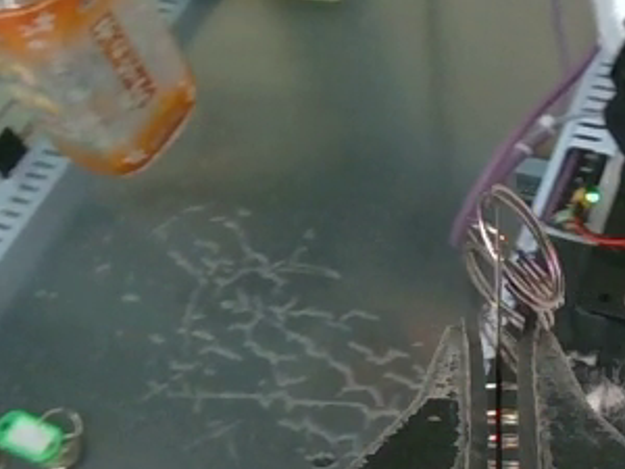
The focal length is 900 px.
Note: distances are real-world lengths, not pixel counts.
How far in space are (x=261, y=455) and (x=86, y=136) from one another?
0.794 feet

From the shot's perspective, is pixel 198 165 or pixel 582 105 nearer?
pixel 582 105

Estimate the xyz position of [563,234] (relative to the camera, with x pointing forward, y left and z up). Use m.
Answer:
(0.539, -0.155, 0.000)

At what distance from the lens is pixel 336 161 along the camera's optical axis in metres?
0.626

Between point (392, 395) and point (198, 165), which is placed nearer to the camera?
point (392, 395)

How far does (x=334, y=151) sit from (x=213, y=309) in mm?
137

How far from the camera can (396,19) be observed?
69.0 cm

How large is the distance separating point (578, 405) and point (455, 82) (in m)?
0.555

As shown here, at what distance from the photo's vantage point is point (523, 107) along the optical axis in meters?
0.608

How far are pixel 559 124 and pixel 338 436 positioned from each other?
25.3 cm

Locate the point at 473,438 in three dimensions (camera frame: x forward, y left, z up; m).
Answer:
(0.093, -0.017, -0.022)

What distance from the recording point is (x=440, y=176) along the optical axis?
59.4 centimetres

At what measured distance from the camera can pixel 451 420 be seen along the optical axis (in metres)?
0.099

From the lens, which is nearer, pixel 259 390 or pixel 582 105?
pixel 259 390

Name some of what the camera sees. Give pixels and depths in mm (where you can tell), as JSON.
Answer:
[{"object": "orange drink bottle", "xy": [73, 34], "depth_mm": 568}, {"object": "keyring", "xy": [521, 253]}]

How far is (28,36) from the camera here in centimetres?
56.0

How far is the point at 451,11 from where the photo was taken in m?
0.679

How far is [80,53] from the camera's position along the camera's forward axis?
577 millimetres
